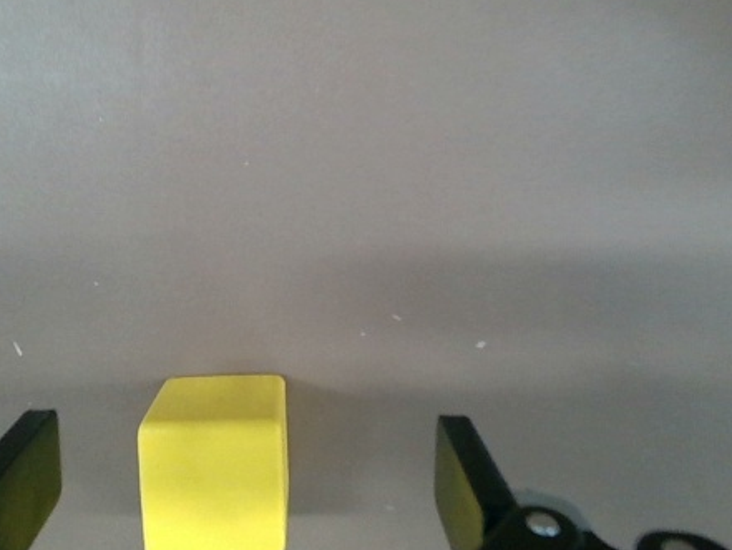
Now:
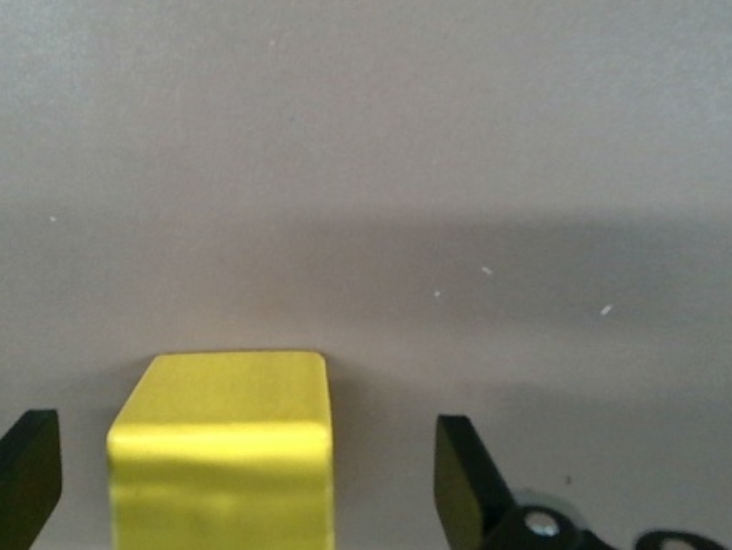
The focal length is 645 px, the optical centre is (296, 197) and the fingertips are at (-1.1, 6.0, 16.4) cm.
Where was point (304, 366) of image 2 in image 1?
[269, 384]
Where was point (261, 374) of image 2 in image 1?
[240, 391]
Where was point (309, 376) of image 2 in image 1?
[272, 391]
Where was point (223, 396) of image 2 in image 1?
[214, 405]
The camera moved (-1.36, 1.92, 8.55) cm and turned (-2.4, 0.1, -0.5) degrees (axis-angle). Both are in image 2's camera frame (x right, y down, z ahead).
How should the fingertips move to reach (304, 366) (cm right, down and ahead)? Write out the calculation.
In image 1: (269, 384)
Lens distortion: small
Corrected for the turn = (269, 384) rotated by (2.4, -0.1, 0.5) degrees = (267, 355)
Disparity in x = 267 − 304 = -37 px
Pixels from centre = 267 − 296 = -29 px
Depth = (focal length × move right − pixels from centre × move ahead) / disparity = (645 × (-1.36) − (-29) × 8.55) / (-37) = (-877.2 − (-247.95)) / (-37) = -629.25 / (-37) = 17.0 cm
Right of the camera = (x − centre x) × depth / focal length = (304 − 296) × 17.0 / 645 = 0.2 cm
Down from the camera = (y − centre y) × depth / focal length = (366 − 197) × 17.0 / 645 = 4.5 cm
From the fingertips = (right, down, depth) − fingertips = (0.2, 4.5, 17.0) − (-1.1, 6.0, 16.4) = (1.3, -1.5, 0.6) cm
Between the fingers? maybe
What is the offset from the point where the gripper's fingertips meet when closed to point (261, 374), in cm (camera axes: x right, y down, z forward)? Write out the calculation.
In image 1: (240, 391)
Lens distortion: small
Corrected for the turn = (240, 391) rotated by (2.4, -0.1, 0.5) degrees = (238, 361)
Disparity in x = 238 − 261 = -23 px
Pixels from centre = 238 − 296 = -58 px
Depth = (focal length × move right − pixels from centre × move ahead) / disparity = (645 × (-1.36) − (-58) × 8.55) / (-23) = (-877.2 − (-495.9)) / (-23) = -381.3 / (-23) = 16.6 cm
Right of the camera = (x − centre x) × depth / focal length = (261 − 296) × 16.6 / 645 = -0.9 cm
Down from the camera = (y − centre y) × depth / focal length = (374 − 197) × 16.6 / 645 = 4.6 cm
From the fingertips = (right, down, depth) − fingertips = (-0.9, 4.6, 16.6) − (-1.1, 6.0, 16.4) = (0.2, -1.4, 0.2) cm
Between the fingers? maybe
